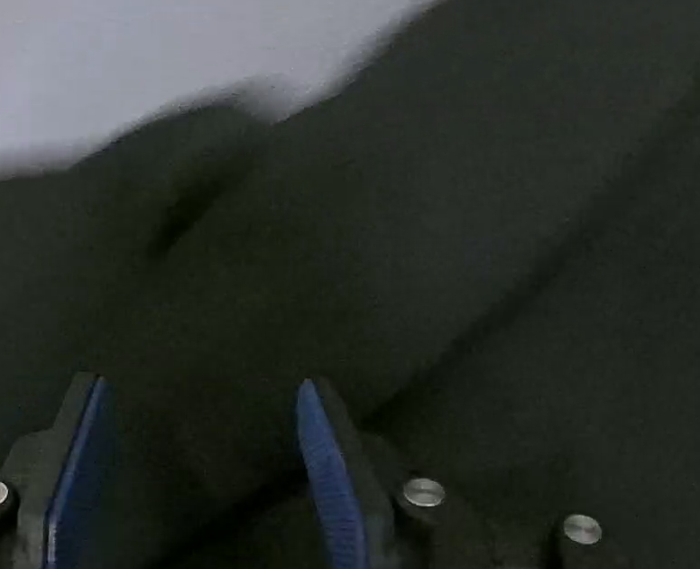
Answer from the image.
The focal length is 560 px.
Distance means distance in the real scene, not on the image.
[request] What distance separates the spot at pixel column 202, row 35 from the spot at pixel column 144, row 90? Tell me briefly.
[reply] roughly 0.041 m
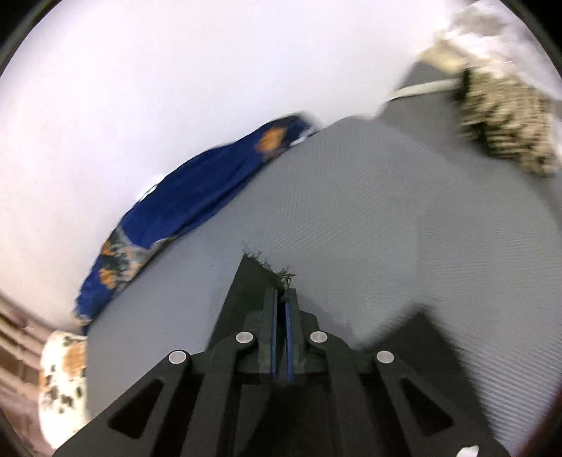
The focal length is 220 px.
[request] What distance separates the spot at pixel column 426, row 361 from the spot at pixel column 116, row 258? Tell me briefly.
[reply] roughly 0.609 m
